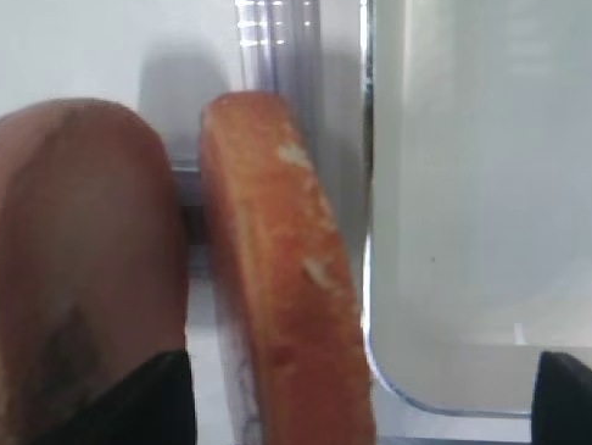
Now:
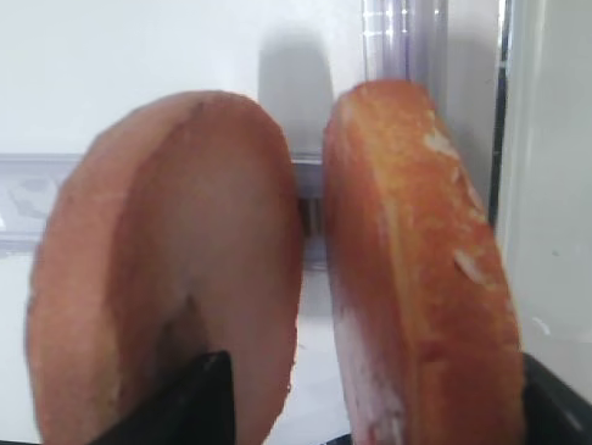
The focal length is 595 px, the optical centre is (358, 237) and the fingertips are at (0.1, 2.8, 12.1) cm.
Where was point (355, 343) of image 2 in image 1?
[230, 350]
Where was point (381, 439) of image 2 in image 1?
[249, 444]
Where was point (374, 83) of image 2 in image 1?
[236, 94]
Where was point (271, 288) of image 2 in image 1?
[156, 297]
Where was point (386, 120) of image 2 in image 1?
[242, 131]
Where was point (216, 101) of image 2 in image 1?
[89, 110]
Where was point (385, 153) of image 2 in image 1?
[239, 163]
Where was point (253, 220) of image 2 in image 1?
[135, 229]
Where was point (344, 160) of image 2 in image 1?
[208, 169]
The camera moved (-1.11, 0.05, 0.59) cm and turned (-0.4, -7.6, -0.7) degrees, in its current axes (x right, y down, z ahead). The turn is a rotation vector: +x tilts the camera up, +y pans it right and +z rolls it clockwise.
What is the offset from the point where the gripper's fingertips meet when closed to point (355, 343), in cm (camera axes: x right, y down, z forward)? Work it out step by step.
Same point in image 1: (230, 350)
Lens distortion: small
Without the rotation = (230, 350) rotated by (0.4, 7.6, 0.7) degrees = (310, 342)
Parallax in x = 310 - 355 = -45 px
Pixels from centre = 310 - 358 = -48 px
Depth = (focal length · move right - pixels from centre · move ahead) / parallax = (595 · (-1.11) - (-48) · 0.59) / (-45) = (-660.45 - (-28.32)) / (-45) = -632.13 / (-45) = 14.0 cm
Right of the camera = (x - centre x) · depth / focal length = (355 - 358) · 14.0 / 595 = -0.1 cm
Down from the camera = (y - centre y) · depth / focal length = (343 - 237) · 14.0 / 595 = 2.5 cm
Offset = (right, down, depth) - fingertips = (-0.1, 2.5, 14.0) - (0.1, 2.8, 12.1) = (-0.2, -0.3, 1.9) cm
Between the fingers? no
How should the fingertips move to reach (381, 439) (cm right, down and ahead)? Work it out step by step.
Same point in image 1: (249, 444)
Lens distortion: small
Without the rotation = (249, 444) rotated by (0.4, 7.6, 0.7) degrees = (327, 435)
Parallax in x = 327 - 381 = -54 px
Pixels from centre = 327 - 358 = -31 px
Depth = (focal length · move right - pixels from centre · move ahead) / parallax = (595 · (-1.11) - (-31) · 0.59) / (-54) = (-660.45 - (-18.29)) / (-54) = -642.16 / (-54) = 11.9 cm
Right of the camera = (x - centre x) · depth / focal length = (381 - 358) · 11.9 / 595 = 0.5 cm
Down from the camera = (y - centre y) · depth / focal length = (439 - 237) · 11.9 / 595 = 4.0 cm
Offset = (right, down, depth) - fingertips = (0.5, 4.0, 11.9) - (0.1, 2.8, 12.1) = (0.4, 1.2, -0.2) cm
Between the fingers? maybe
